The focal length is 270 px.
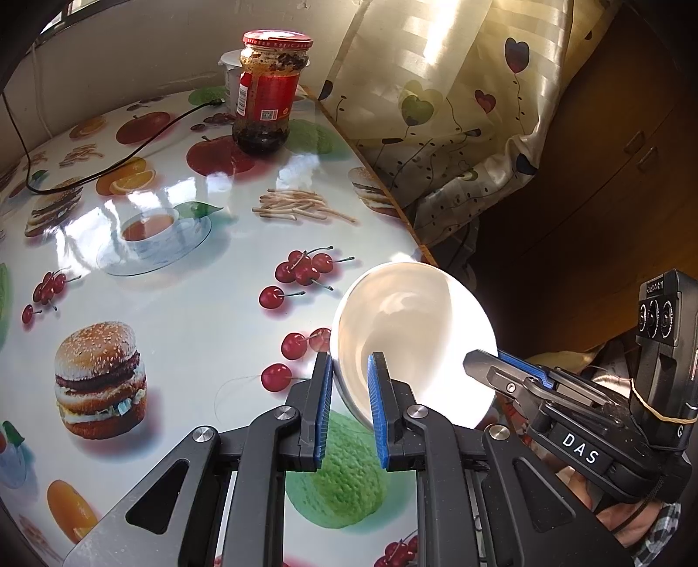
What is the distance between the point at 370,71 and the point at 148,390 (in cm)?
46.9

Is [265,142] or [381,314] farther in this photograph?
[265,142]

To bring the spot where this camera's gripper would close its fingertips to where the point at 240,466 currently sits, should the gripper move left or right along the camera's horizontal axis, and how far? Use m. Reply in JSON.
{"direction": "left", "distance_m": 0.027}

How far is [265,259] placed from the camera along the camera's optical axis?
0.665ft

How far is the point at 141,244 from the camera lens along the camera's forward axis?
0.562 feet

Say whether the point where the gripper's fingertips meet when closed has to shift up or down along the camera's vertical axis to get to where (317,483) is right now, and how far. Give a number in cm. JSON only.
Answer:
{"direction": "down", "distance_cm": 9.0}

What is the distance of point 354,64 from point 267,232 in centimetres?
32.9

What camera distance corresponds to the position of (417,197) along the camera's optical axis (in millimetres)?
434

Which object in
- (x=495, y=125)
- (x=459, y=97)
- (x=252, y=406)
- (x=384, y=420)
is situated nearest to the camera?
(x=384, y=420)

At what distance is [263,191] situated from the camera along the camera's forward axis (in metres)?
0.232

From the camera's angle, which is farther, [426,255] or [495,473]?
[426,255]

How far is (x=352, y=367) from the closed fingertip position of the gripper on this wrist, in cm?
0.8

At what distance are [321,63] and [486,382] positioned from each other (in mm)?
505

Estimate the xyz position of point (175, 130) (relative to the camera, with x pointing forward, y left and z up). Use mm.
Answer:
(239, 215, 204)

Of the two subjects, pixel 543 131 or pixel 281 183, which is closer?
pixel 281 183

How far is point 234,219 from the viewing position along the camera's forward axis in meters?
0.209

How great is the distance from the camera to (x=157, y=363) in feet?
0.469

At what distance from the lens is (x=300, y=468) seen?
6.5 cm

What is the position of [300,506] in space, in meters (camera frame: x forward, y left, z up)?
(0.131, 0.030, -0.139)

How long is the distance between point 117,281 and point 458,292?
25.4cm

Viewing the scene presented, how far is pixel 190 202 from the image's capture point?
0.203m

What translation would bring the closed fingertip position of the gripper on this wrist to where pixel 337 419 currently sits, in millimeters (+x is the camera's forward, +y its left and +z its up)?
(36, 6, -50)

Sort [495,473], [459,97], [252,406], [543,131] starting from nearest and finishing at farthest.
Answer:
[495,473] < [252,406] < [543,131] < [459,97]

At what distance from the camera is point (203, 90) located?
295 millimetres

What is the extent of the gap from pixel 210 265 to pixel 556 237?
867 mm

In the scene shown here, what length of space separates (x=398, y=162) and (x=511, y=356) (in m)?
0.358

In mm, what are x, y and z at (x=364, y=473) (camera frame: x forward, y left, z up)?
(154, -12, -124)
